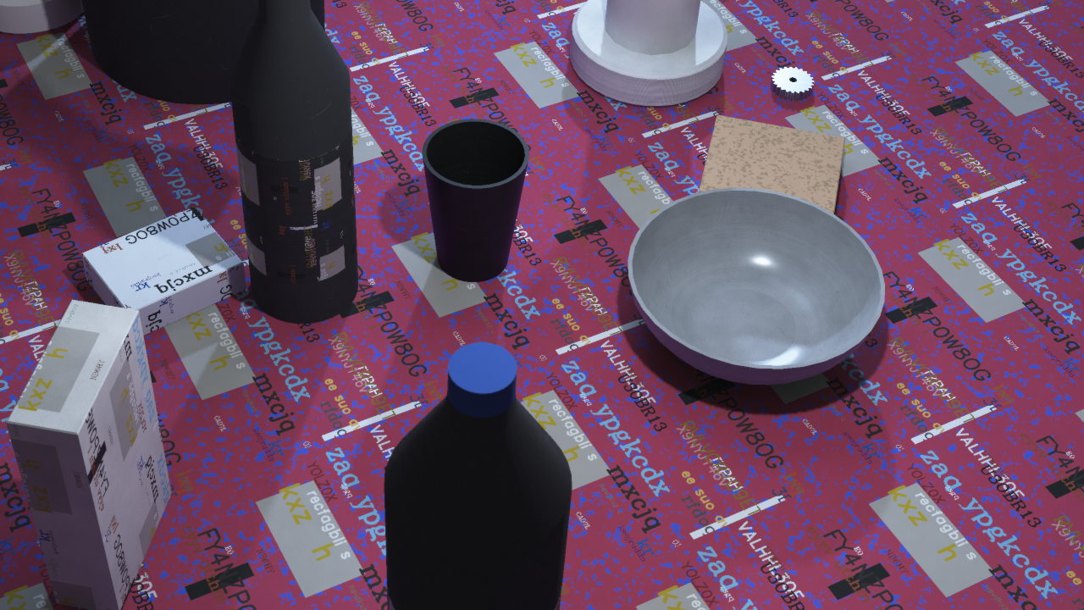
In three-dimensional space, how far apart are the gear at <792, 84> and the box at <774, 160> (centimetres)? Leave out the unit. 12.1
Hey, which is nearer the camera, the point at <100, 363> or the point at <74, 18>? point at <100, 363>
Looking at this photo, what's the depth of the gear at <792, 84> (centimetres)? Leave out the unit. 136.1
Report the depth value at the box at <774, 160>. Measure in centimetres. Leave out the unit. 126.7
